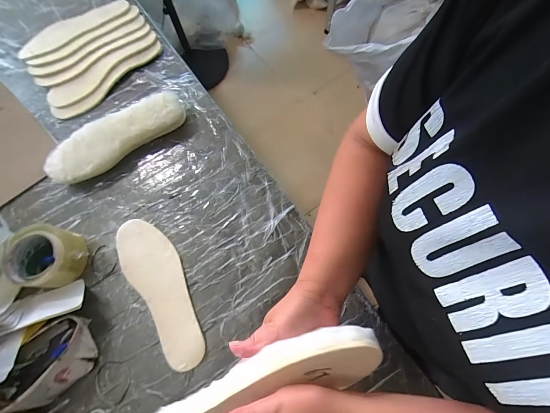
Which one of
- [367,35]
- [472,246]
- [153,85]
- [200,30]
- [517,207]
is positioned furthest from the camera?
[200,30]

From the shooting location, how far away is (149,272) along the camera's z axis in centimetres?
53.4

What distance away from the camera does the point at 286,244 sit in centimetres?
53.2

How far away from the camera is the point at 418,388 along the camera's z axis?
0.430 m

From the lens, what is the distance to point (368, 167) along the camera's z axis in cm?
34.5

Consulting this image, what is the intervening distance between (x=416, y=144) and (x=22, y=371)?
626 mm

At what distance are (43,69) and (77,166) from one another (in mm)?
281

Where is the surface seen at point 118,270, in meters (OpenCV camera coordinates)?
(-0.283, 0.115, 0.540)

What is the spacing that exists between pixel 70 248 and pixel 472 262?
568 millimetres

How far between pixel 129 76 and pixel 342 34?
835 mm

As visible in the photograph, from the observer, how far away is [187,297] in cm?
51.6

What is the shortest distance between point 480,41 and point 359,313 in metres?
0.405

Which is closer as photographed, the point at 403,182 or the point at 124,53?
the point at 403,182

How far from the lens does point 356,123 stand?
369 mm

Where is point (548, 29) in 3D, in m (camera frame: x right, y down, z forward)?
(0.154, -0.100, 0.169)

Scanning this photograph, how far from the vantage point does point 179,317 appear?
505mm

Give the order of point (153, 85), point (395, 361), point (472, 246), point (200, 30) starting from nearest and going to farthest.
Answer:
point (472, 246), point (395, 361), point (153, 85), point (200, 30)

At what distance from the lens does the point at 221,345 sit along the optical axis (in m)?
0.496

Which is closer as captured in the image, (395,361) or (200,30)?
(395,361)

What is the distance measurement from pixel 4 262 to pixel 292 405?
509 millimetres

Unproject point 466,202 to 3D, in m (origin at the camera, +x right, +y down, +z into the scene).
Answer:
(0.136, -0.003, 0.213)

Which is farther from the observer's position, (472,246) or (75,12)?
(75,12)

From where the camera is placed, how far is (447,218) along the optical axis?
0.731 feet
